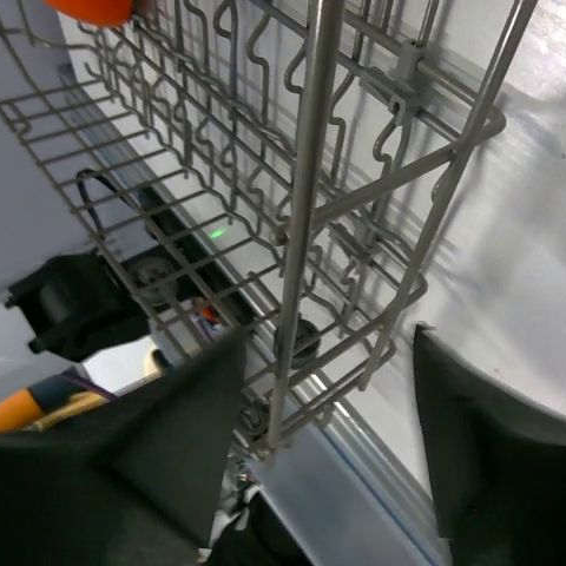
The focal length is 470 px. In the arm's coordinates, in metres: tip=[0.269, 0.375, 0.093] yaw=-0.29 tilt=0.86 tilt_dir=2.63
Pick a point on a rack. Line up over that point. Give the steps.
Rack: pixel (236, 140)
Going straight down, the gripper lands at: (327, 338)
Offset right in the image ≈ -0.165 m
Offset up in the image ≈ -0.006 m, ignoring height (the point only appears above the landing spot because of the viewpoint)
Image right, in the arm's axes = (cos(yaw), sin(yaw)) = (cos(-0.29), sin(-0.29)) = (0.958, -0.286)
Image up, in the arm's axes = (-sin(yaw), cos(yaw)) = (0.286, 0.958)
Move = offset right × image right + offset up × image up = -0.165 × (0.958, -0.286) + (-0.006) × (0.286, 0.958) = (-0.160, 0.041) m
Target = tip + move = (0.269, 0.375) + (-0.160, 0.041) = (0.109, 0.416) m
Length of the move = √((-0.160)² + 0.041²) = 0.165 m
Already lined up (within 0.02 m)? 0.165 ≥ 0.02, so no
